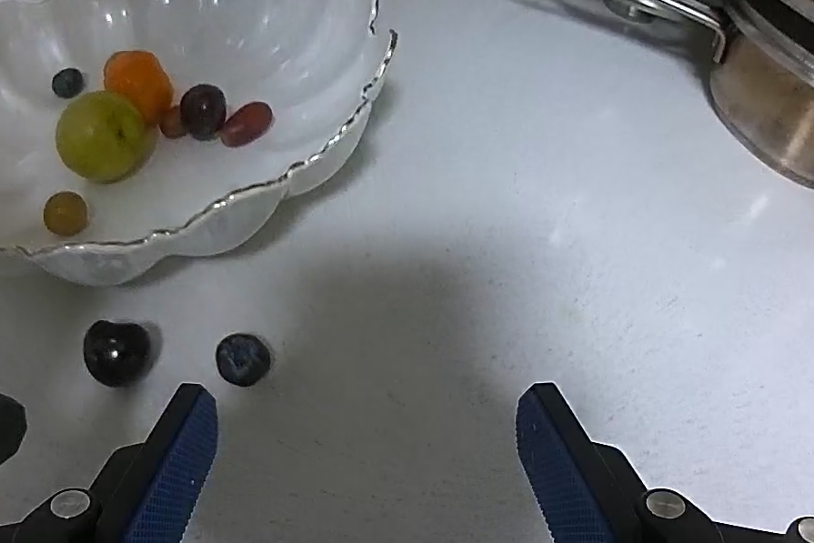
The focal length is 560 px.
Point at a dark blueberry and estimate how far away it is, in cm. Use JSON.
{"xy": [245, 359], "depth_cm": 21.4}
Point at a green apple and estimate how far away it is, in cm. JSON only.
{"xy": [103, 142], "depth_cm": 25.5}
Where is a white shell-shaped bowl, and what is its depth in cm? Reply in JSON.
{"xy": [275, 35], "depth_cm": 34.7}
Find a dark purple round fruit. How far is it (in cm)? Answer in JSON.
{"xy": [204, 105], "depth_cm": 28.3}
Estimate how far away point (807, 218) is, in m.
0.29
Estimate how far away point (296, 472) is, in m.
0.20
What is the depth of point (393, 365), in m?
0.23
